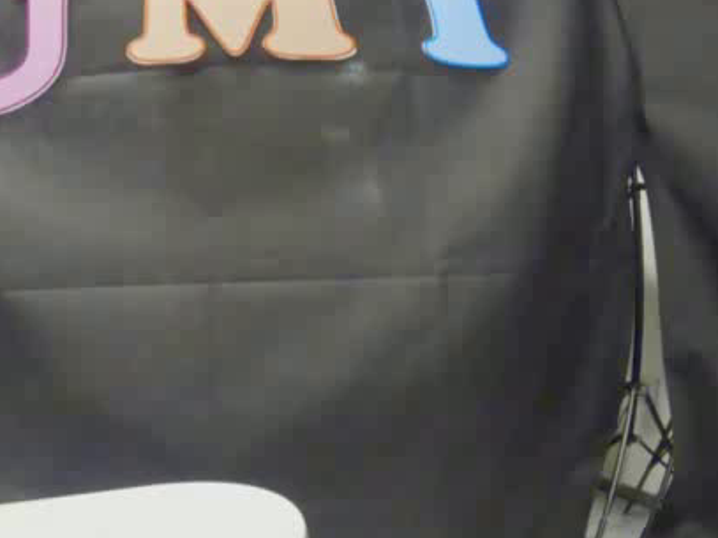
**Question:** For this image, determine the depth of point (152, 224). A rough figure will do. Say it as you would aloud.
**Answer:** eighty-five centimetres

**Question:** What's the straight distance from point (683, 304) over to point (643, 383)? A rough figure will do. Say it as you would aloud.
**Answer:** twenty-two centimetres

**Question:** Compare the depth of point (650, 336) and point (48, 325); which is closer to the camera?
**Answer:** point (48, 325)

